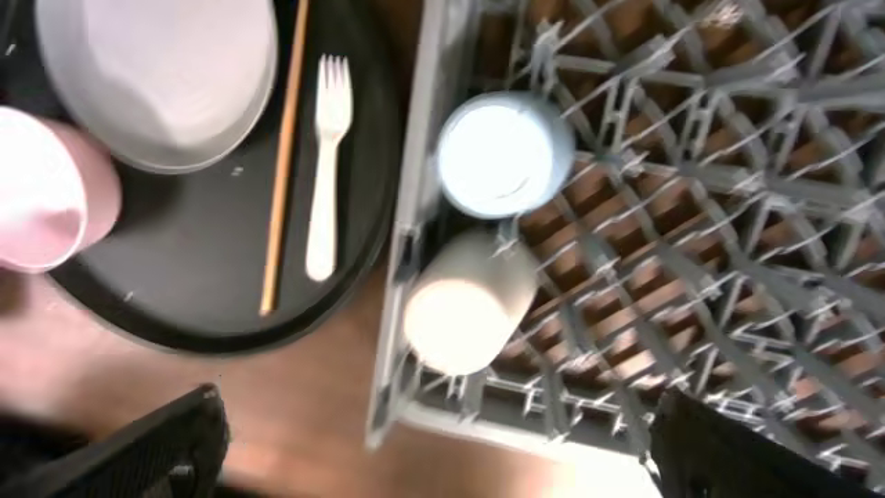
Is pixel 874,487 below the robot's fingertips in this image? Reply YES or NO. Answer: YES
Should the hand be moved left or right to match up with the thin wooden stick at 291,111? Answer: left
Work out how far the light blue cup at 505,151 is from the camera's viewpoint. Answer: 214 millimetres
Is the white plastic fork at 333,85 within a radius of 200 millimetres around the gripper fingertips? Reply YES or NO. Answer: NO
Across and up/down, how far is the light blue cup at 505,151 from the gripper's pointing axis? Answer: right 31 millimetres / up 24 millimetres
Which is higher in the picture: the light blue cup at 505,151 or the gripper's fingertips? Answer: the light blue cup at 505,151
